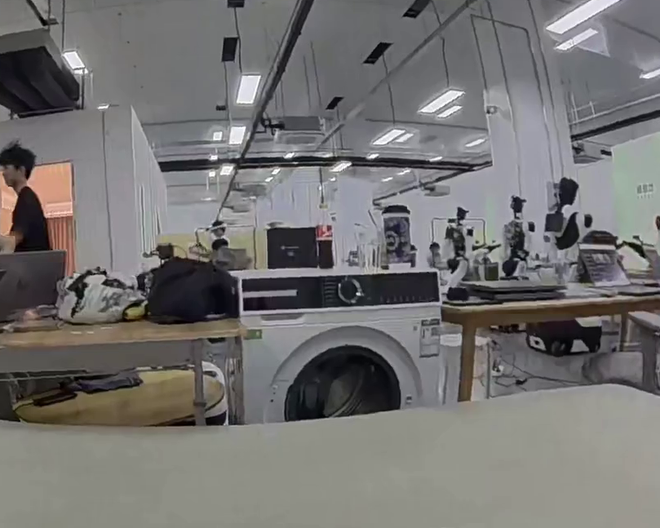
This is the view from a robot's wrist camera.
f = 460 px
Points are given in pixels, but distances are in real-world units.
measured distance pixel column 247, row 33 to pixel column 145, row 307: 789 centimetres
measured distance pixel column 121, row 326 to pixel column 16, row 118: 575 centimetres
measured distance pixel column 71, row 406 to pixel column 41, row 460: 81 centimetres
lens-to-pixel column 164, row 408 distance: 136 centimetres
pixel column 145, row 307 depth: 120 centimetres
